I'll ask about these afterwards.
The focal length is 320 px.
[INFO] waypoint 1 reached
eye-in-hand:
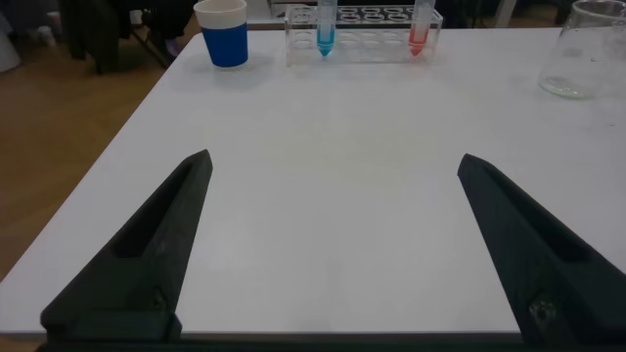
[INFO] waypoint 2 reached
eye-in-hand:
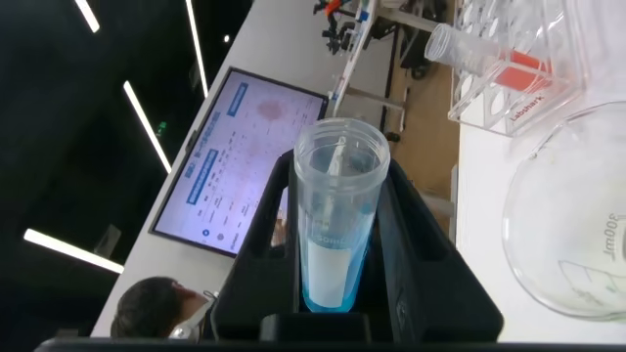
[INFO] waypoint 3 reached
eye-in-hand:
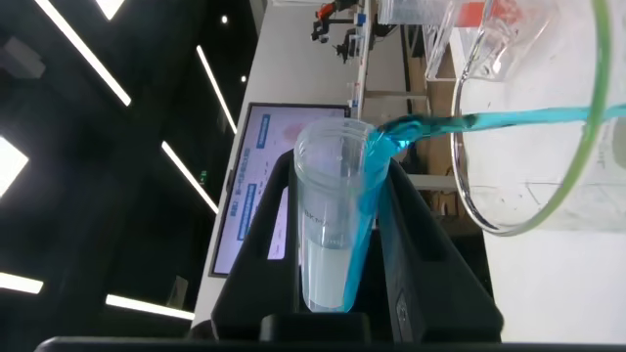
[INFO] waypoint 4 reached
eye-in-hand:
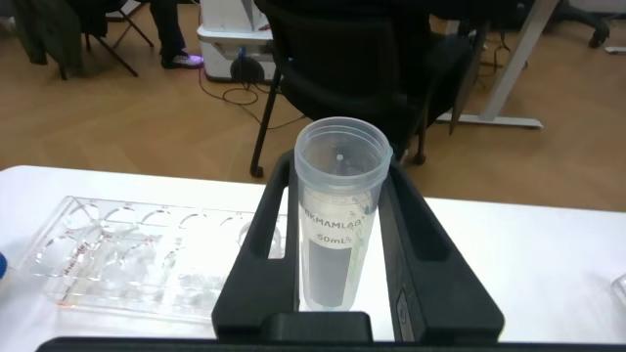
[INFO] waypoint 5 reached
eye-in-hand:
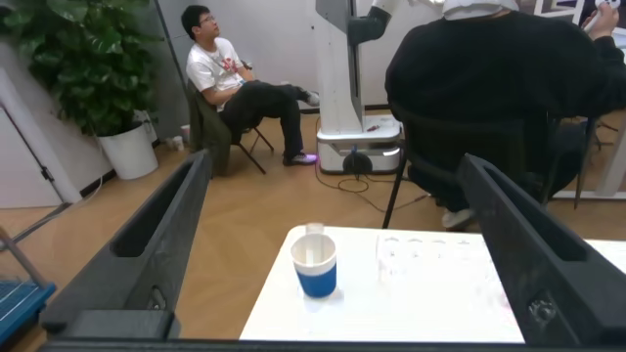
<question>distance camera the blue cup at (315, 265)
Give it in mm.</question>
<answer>472 millimetres</answer>
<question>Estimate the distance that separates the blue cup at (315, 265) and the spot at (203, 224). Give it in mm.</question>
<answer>1672 millimetres</answer>
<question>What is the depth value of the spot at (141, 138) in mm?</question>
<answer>2655 millimetres</answer>
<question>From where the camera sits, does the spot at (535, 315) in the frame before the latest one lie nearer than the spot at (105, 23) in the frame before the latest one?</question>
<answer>yes</answer>
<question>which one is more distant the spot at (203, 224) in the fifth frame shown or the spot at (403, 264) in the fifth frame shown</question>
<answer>the spot at (203, 224) in the fifth frame shown</answer>
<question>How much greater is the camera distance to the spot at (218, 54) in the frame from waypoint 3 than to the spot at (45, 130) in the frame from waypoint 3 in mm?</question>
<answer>2063 millimetres</answer>
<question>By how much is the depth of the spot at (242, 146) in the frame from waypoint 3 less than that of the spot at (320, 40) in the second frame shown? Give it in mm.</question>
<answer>677 millimetres</answer>
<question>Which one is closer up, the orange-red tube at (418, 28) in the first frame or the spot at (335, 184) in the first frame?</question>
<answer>the spot at (335, 184) in the first frame</answer>
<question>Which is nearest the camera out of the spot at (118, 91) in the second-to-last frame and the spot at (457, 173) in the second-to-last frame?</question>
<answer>the spot at (457, 173) in the second-to-last frame</answer>
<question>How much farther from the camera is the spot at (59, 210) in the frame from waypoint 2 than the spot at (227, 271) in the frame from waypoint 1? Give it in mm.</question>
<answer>3573 millimetres</answer>
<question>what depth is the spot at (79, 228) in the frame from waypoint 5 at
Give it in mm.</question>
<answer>2152 millimetres</answer>
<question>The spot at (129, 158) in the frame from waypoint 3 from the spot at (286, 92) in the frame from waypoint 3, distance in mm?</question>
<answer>2146 millimetres</answer>
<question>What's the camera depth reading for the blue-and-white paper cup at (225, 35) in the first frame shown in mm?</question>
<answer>459 millimetres</answer>
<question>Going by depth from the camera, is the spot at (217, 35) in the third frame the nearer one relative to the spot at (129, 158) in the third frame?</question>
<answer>no</answer>
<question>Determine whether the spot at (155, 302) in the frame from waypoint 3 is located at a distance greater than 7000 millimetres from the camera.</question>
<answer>no</answer>
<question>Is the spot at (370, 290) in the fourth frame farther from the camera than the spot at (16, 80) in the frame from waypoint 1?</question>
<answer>no</answer>
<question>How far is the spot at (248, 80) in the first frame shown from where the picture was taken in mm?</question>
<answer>478 millimetres</answer>
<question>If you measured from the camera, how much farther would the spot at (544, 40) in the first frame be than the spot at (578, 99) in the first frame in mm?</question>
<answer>158 millimetres</answer>
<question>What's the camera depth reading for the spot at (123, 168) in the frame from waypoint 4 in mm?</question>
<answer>1424 millimetres</answer>
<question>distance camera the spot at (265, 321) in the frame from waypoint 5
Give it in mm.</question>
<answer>501 millimetres</answer>
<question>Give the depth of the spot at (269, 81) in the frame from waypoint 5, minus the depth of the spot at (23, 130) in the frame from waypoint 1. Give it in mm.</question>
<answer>1807 millimetres</answer>
